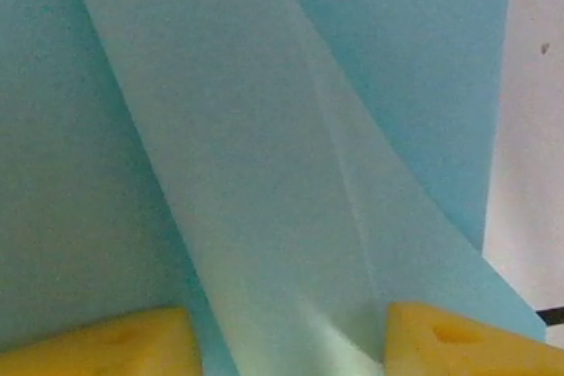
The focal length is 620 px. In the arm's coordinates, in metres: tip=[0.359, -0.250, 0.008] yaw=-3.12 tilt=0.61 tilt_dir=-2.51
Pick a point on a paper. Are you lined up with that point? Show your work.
Paper: at (243, 148)
Going straight down, the gripper lands at: (279, 331)
Gap right in the picture ≈ -0.006 m
Gap up in the picture ≈ 0.029 m
Picture right, in the arm's axes = (cos(yaw), sin(yaw)) = (cos(-3.12), sin(-3.12)) = (-1.000, -0.022)
Picture up, in the arm's axes = (-sin(yaw), cos(yaw)) = (0.022, -1.000)
Move = gap right × picture right + gap up × picture up = -0.006 × (-1.000, -0.022) + 0.029 × (0.022, -1.000) = (0.007, -0.029) m
Target = tip + move = (0.359, -0.250) + (0.007, -0.029) = (0.366, -0.279) m
Distance to move = √(0.007² + (-0.029)²) = 0.030 m
Lined up (within 0.02 m)? 0.030 ≥ 0.02, so no
